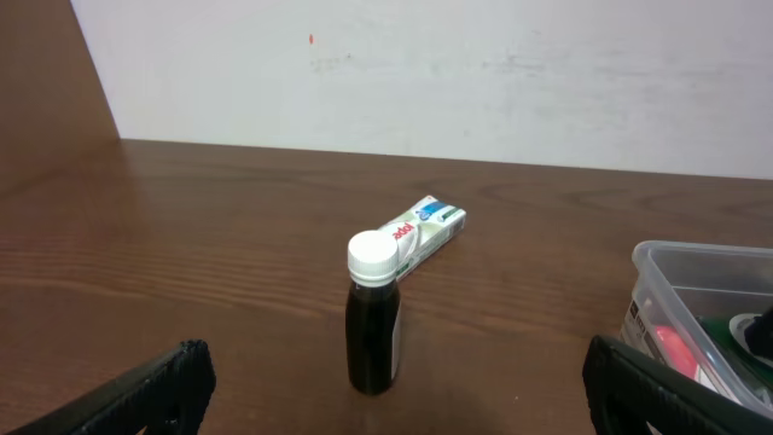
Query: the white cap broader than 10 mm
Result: yes
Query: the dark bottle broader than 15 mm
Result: yes
